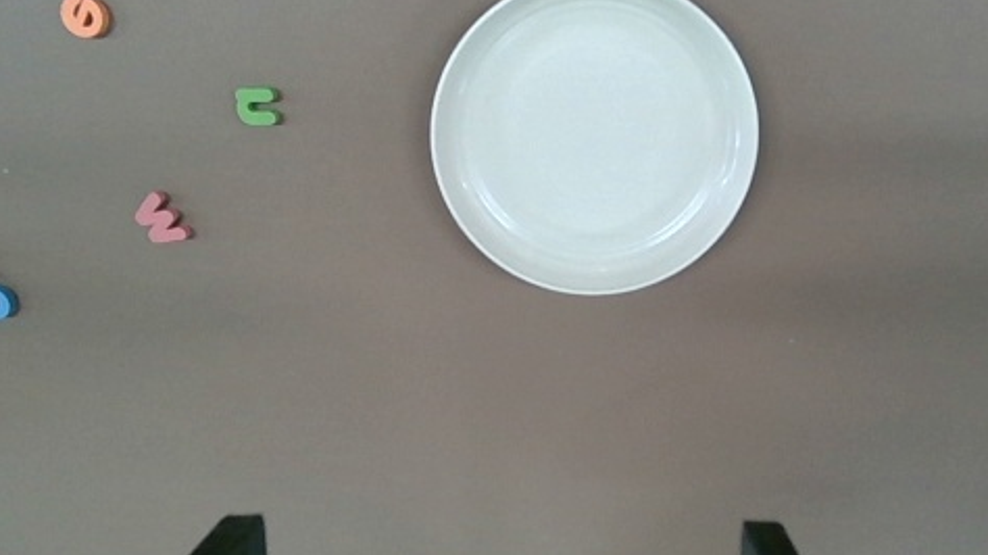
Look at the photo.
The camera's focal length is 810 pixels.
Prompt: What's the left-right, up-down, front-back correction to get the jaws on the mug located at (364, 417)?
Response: not in frame

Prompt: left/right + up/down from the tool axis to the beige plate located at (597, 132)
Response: 4cm right, 9cm up

